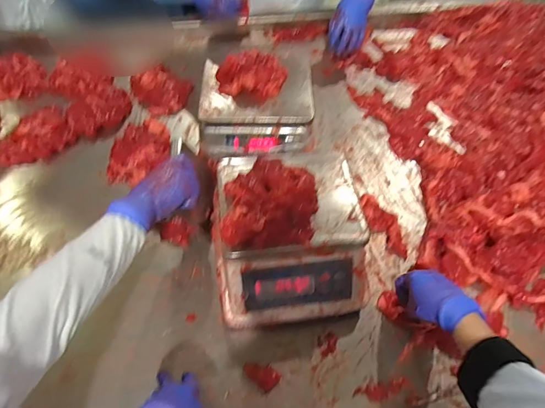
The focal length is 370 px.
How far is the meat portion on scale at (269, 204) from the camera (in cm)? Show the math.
Edge pixels: (225, 200), (317, 200)
Actual span ≈ 12.9 cm
Span in pixels = 317 − 225 = 92 px
Distance from the camera = focal length × actual span ÷ span in pixels = 370 × 12.9 ÷ 92 = 51.9 cm
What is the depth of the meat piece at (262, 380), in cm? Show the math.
Edge pixels: (246, 363), (273, 388)
Actual span ≈ 5.5 cm
Span in pixels = √((273 − 246)² + (388 − 363)²) = 37 px
Distance from the camera = focal length × actual span ÷ span in pixels = 370 × 5.5 ÷ 37 = 55.0 cm
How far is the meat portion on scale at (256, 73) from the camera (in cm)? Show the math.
Edge pixels: (215, 77), (287, 77)
Actual span ≈ 14.0 cm
Span in pixels = 287 − 215 = 72 px
Distance from the camera = focal length × actual span ÷ span in pixels = 370 × 14.0 ÷ 72 = 71.9 cm
